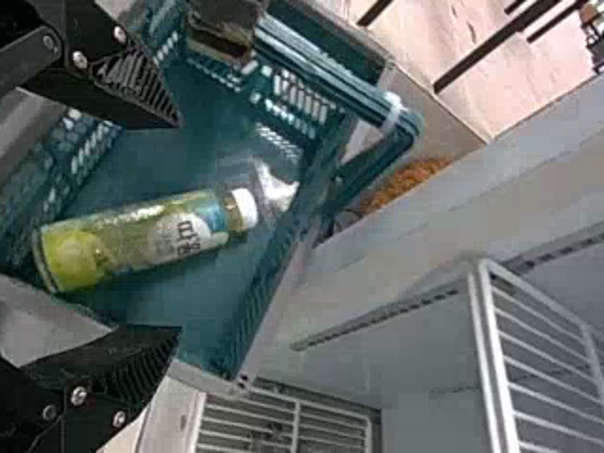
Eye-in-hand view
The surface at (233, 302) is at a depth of 0.282 m.
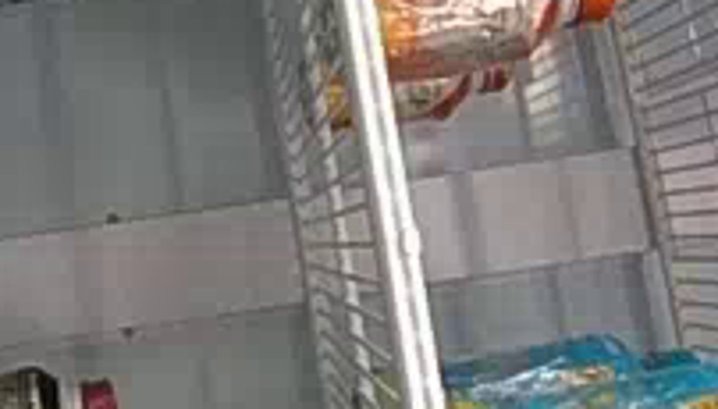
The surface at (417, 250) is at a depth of 0.296 m.
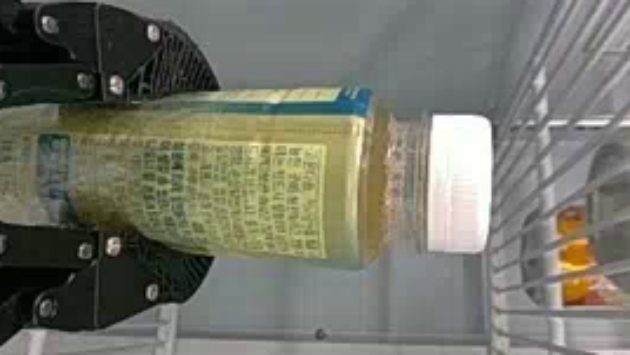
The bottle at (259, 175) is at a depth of 0.140 m.
